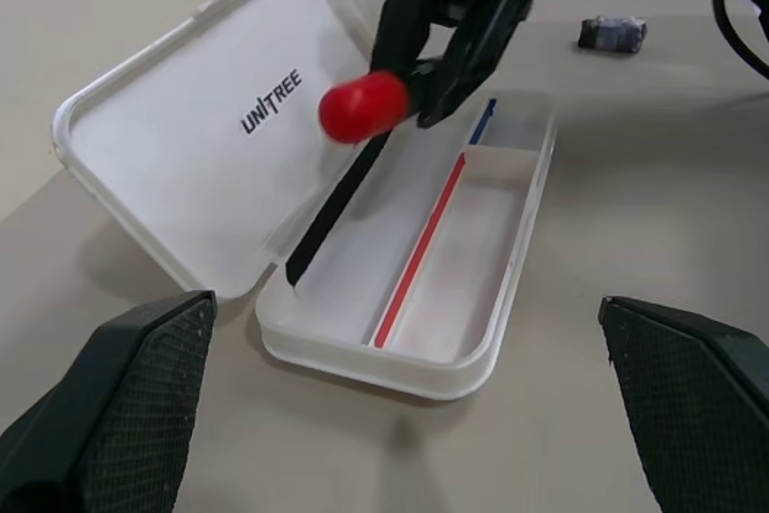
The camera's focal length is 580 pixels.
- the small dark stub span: 3.9 cm.
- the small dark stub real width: 2.2 cm.
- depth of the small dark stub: 36.3 cm.
